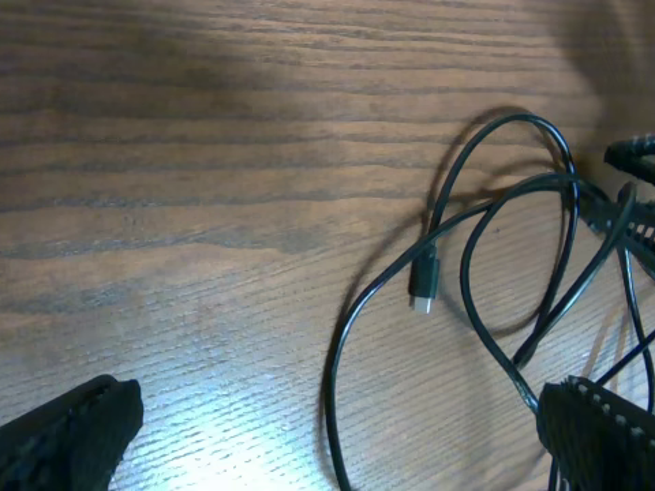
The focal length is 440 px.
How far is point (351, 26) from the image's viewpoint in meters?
0.205

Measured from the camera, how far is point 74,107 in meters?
0.157

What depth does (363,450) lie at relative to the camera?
209mm

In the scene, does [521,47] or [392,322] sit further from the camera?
[521,47]

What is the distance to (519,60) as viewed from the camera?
0.835 ft

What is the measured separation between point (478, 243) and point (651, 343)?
0.192m

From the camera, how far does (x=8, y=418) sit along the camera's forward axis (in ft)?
0.488

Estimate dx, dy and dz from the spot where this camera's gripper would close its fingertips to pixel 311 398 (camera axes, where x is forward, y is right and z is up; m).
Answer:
(0.102, -0.009, -0.034)

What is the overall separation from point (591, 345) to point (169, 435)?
0.862 feet

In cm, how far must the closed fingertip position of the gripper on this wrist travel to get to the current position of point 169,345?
9.8

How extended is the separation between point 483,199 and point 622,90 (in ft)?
0.519

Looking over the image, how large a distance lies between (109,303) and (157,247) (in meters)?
0.026

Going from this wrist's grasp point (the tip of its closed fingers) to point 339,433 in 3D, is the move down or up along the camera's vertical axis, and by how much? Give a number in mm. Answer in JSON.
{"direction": "down", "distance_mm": 53}

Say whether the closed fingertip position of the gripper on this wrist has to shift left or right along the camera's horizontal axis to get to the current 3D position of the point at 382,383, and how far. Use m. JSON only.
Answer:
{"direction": "right", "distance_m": 0.024}

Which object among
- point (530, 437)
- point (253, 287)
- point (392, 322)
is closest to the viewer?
point (253, 287)

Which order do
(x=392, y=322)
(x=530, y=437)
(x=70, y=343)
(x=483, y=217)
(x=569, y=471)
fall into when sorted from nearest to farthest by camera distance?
1. (x=569, y=471)
2. (x=70, y=343)
3. (x=392, y=322)
4. (x=483, y=217)
5. (x=530, y=437)

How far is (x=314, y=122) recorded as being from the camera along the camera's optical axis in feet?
0.647

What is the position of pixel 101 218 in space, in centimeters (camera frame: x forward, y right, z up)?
(16.1, -8.1, 1.0)

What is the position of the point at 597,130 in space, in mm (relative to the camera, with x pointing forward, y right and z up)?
(288, 180, 77)

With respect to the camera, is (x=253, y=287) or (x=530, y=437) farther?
(x=530, y=437)

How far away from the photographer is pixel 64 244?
0.156 metres

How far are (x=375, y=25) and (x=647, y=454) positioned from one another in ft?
0.661

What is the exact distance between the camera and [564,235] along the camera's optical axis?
0.898 feet

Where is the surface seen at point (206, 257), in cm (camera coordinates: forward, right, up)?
(17.7, -4.8, -0.5)

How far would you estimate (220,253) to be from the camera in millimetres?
179

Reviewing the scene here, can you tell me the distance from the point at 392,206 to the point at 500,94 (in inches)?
3.92

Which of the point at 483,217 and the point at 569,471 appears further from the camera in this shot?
the point at 483,217
